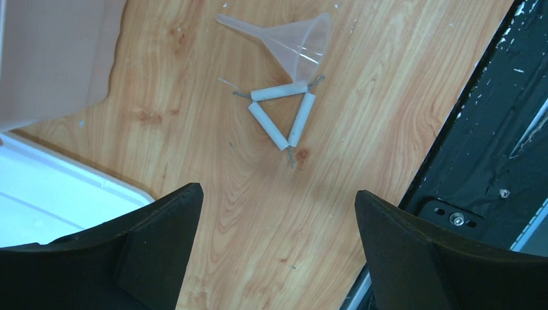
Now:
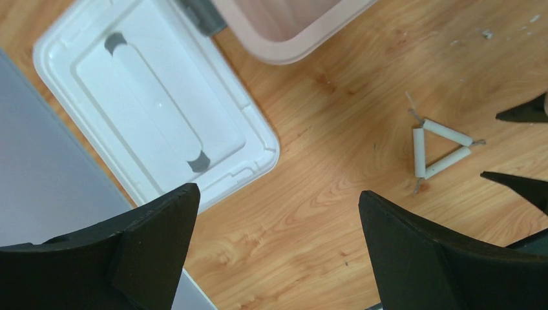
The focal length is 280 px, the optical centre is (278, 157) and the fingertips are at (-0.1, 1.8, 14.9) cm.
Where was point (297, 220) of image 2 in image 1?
[221, 253]
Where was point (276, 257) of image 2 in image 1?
[229, 298]
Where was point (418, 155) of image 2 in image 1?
[268, 129]
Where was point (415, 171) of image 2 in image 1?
[277, 145]
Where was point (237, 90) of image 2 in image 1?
[87, 173]
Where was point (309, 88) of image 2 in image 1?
[140, 130]
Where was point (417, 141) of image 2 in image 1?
[259, 116]
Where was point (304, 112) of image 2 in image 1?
[152, 154]
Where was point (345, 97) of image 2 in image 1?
[174, 118]
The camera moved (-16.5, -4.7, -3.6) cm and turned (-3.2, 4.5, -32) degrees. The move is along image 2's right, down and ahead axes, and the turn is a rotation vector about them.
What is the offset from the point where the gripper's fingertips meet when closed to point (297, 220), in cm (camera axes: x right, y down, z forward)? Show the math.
Match in image 1: (221, 253)
Lens distortion: small
Without the rotation = (221, 253) rotated by (3.2, -4.5, 32) degrees = (161, 188)
Shift in x = 161 - 297 = -136 px
Pixels from centre = 161 - 278 = -117 px
Depth = (focal length · move right - pixels from centre · move ahead) / shift = (280 · (-16.5) - (-117) · (-3.6)) / (-136) = (-4620 - 421.2) / (-136) = -5041.2 / (-136) = 37.1 cm
Right of the camera = (x - centre x) · depth / focal length = (297 - 278) · 37.1 / 280 = 2.5 cm
Down from the camera = (y - centre y) · depth / focal length = (220 - 157) · 37.1 / 280 = 8.3 cm
From the fingertips = (right, down, depth) - fingertips = (2.5, 8.3, 37.1) - (-0.1, 1.8, 14.9) = (2.6, 6.5, 22.2) cm
Between the fingers? no
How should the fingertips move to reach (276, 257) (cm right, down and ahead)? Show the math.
Match in image 1: (229, 298)
Lens distortion: small
Without the rotation = (229, 298) rotated by (3.2, -4.5, 32) degrees = (145, 230)
Shift in x = 145 - 276 = -131 px
Pixels from centre = 145 - 278 = -133 px
Depth = (focal length · move right - pixels from centre · move ahead) / shift = (280 · (-16.5) - (-133) · (-3.6)) / (-131) = (-4620 - 478.8) / (-131) = -5098.8 / (-131) = 38.9 cm
Right of the camera = (x - centre x) · depth / focal length = (276 - 278) · 38.9 / 280 = -0.3 cm
Down from the camera = (y - centre y) · depth / focal length = (257 - 157) · 38.9 / 280 = 13.9 cm
From the fingertips = (right, down, depth) - fingertips = (-0.3, 13.9, 38.9) - (-0.1, 1.8, 14.9) = (-0.2, 12.1, 24.0) cm
Between the fingers? no
